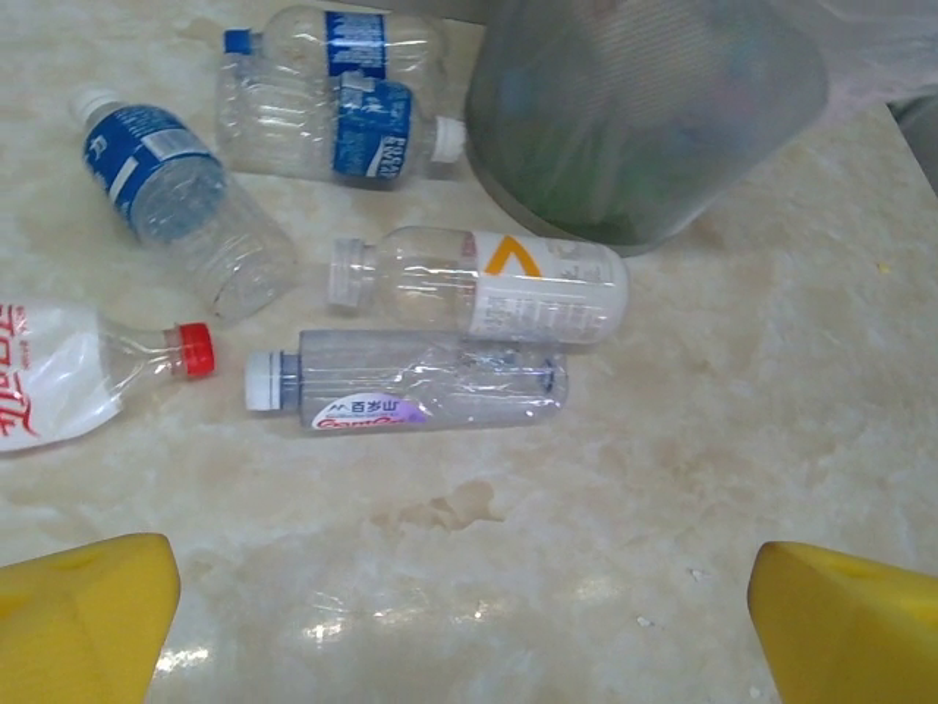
- fingertips → the white-labelled bottle seen at x=499, y=283 (cm): 25.7
- fingers to the red-capped bottle seen at x=74, y=368 forward along the gripper's pointing direction (cm): 17.6
- the red-capped bottle seen at x=74, y=368 side-to-side offset from the jaws (cm; count right as positive): -19.0
